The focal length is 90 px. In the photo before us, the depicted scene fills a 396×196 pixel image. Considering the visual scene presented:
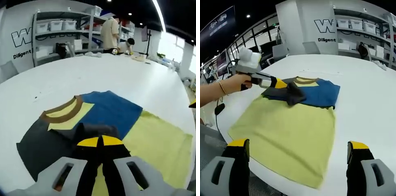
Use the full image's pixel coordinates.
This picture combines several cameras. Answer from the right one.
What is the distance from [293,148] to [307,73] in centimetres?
44.1

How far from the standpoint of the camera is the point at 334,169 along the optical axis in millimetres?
126

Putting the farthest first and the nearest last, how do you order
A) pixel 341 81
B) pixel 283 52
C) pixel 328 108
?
pixel 283 52 → pixel 341 81 → pixel 328 108

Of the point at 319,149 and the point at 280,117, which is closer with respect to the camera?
the point at 319,149

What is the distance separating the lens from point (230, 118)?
1.025ft

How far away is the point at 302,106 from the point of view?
29.8 centimetres

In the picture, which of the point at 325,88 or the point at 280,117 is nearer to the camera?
the point at 280,117

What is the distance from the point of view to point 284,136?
0.713ft

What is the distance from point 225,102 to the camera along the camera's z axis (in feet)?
1.464

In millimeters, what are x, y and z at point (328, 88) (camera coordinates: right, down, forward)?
(129, -40, 349)

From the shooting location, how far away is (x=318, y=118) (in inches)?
9.68

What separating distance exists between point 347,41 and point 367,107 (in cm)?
217.8

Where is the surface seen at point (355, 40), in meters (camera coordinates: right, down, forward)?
(1.636, -1.668, 1.615)

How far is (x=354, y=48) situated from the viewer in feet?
5.273

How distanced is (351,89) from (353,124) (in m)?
0.185

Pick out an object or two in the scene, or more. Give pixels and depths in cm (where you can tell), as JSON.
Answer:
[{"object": "brown collar", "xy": [304, 80], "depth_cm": 44.5}, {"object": "grey sleeve", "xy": [292, 94], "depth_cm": 32.7}, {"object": "white table", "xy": [373, 106]}, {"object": "blue shoulder", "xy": [322, 93], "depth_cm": 33.5}]

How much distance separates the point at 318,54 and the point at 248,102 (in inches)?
81.45

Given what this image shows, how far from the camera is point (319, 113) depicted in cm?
26.2
